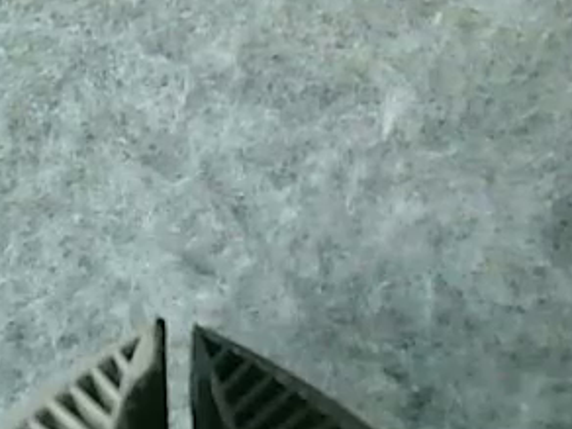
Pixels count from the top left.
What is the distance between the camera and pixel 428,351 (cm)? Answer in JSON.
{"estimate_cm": 16.3}
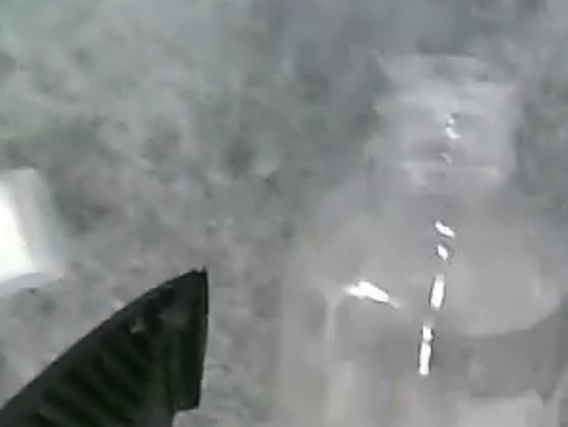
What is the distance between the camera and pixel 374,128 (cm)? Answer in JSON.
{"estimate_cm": 13.5}
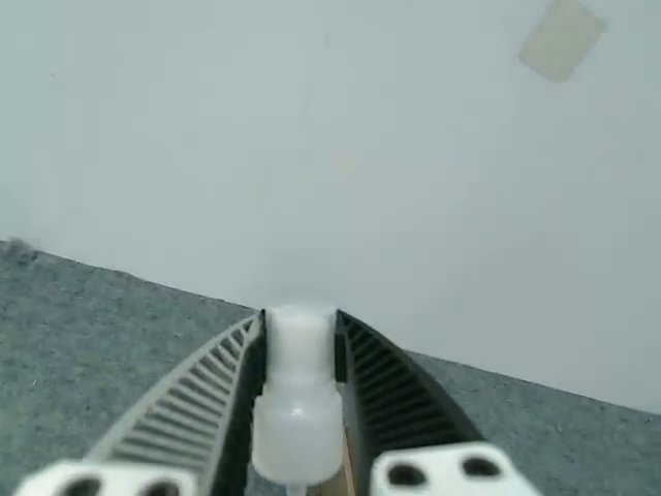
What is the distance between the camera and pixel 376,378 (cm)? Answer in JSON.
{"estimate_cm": 10.2}
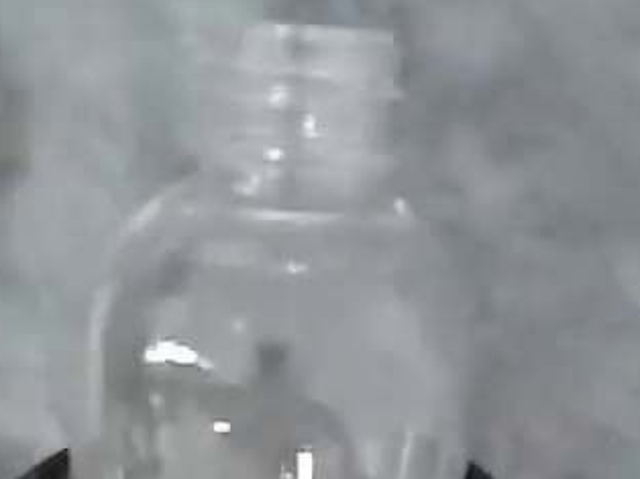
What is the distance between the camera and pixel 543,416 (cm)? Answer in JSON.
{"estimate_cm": 12.1}
